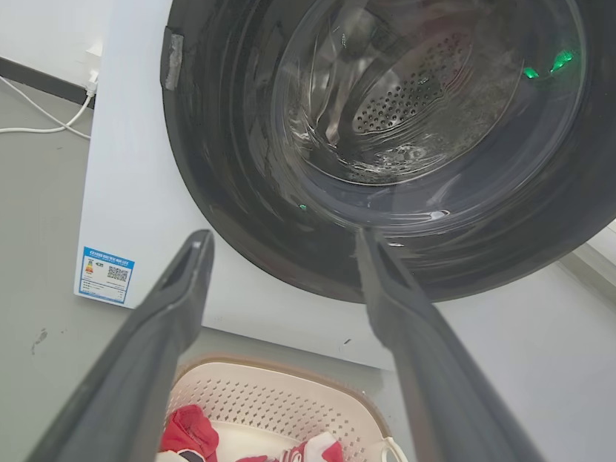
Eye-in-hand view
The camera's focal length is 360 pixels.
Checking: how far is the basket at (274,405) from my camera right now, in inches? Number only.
21.0
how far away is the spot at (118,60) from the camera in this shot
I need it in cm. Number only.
32.9
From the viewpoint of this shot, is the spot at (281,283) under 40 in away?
Yep.
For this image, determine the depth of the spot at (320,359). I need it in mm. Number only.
711
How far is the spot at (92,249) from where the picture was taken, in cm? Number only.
49.7
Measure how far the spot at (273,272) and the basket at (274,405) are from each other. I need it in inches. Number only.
8.0
